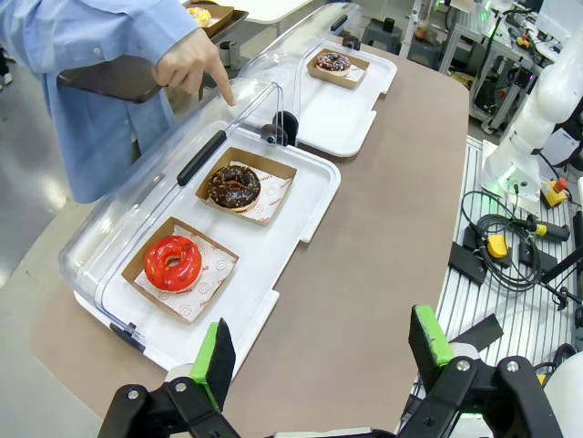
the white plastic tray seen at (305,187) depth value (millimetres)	610
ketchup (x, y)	not in this picture
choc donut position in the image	(234,187)
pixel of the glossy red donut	(174,263)
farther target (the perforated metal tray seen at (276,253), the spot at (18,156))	no perforated metal tray in this image
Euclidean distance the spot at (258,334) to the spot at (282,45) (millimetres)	512
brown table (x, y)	(383,229)
